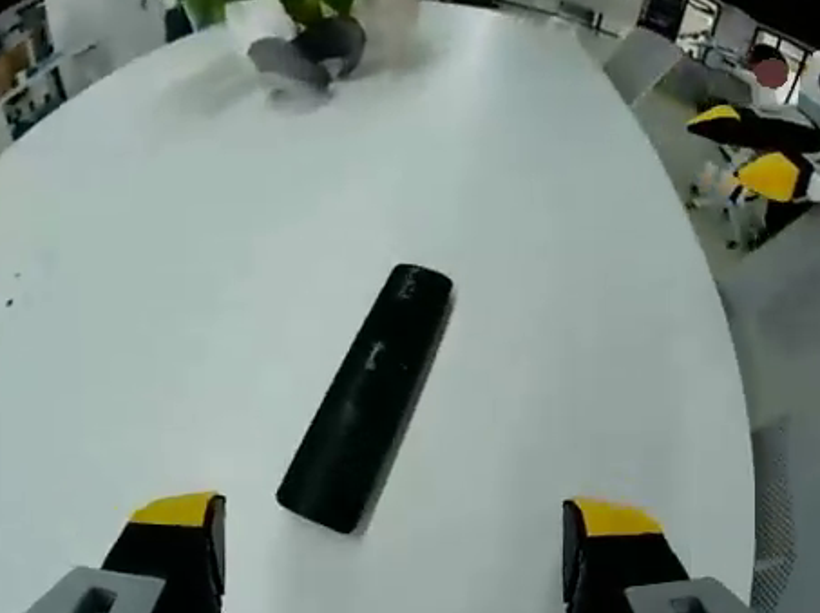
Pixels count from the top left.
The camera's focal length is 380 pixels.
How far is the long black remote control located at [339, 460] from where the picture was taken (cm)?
about 16.1 centimetres
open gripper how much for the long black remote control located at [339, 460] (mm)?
about 39 millimetres
